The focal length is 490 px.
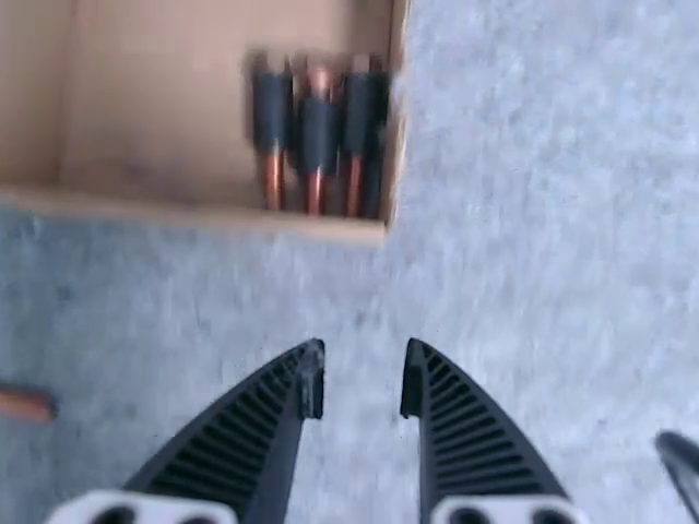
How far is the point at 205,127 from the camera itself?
9.34 inches

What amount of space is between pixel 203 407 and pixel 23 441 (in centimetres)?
8.6

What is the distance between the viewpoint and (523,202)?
0.236 metres

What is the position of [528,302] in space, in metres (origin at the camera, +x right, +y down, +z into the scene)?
(0.078, 0.019, 0.233)

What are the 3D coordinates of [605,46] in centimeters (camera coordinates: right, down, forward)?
(11.7, -10.5, 23.9)

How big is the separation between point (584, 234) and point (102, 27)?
0.830 ft

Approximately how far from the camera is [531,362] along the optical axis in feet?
0.762

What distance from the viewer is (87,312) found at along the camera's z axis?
0.766ft

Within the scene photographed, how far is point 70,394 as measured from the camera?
232 millimetres

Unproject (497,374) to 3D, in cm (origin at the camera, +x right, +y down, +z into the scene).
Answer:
(6.3, 5.3, 23.2)

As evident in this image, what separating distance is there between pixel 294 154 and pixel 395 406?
0.128 metres

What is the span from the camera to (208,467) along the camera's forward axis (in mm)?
84

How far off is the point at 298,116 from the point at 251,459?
6.82 inches

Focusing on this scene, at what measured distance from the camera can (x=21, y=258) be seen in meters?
0.235

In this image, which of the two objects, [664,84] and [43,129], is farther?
[664,84]

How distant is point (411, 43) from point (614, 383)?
189 millimetres

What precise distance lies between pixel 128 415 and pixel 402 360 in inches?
5.16

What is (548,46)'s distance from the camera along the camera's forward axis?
0.786 ft

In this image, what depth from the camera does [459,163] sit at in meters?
0.237
